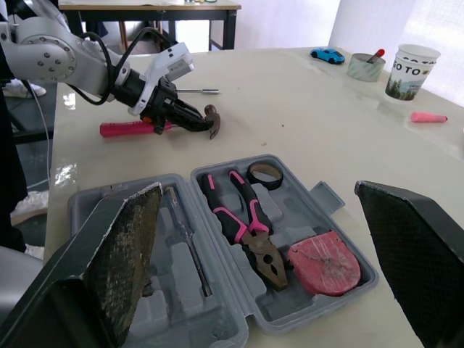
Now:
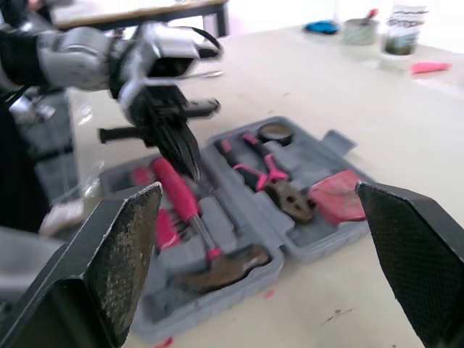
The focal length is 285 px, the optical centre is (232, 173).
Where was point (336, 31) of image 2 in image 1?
[341, 62]
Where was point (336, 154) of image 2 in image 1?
[322, 210]
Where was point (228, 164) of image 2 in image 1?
[208, 206]
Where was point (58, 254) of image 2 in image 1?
on the gripper
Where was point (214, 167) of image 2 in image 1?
[193, 206]
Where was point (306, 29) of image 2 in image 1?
[312, 55]
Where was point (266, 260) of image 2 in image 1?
[230, 332]
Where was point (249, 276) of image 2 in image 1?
out of view
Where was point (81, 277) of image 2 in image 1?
on the gripper
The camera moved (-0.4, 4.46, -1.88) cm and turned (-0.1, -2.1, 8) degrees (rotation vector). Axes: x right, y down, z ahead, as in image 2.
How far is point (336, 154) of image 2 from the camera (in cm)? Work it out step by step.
Same point in image 1: (322, 210)
Lens distortion: small
Corrected for the turn = (322, 210) rotated by (0.1, 2.1, -8) degrees = (338, 196)
Disparity in y = 196 − 154 = 42 px
Pixels from centre = 196 − 173 = 23 px
Depth = (focal length × move down − pixels from centre × move ahead) / disparity = (285 × 4.46 − 23 × (-1.88)) / 42 = (1271.1 − (-43.24)) / 42 = 1314.34 / 42 = 31.3 cm
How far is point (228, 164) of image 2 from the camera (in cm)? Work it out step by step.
Same point in image 1: (208, 206)
Lens distortion: small
Corrected for the turn = (208, 206) rotated by (0.1, 2.1, -8) degrees = (223, 208)
Disparity in y = 208 − 164 = 44 px
Pixels from centre = 208 − 173 = 35 px
Depth = (focal length × move down − pixels from centre × move ahead) / disparity = (285 × 4.46 − 35 × (-1.88)) / 44 = (1271.1 − (-65.8)) / 44 = 1336.9 / 44 = 30.4 cm
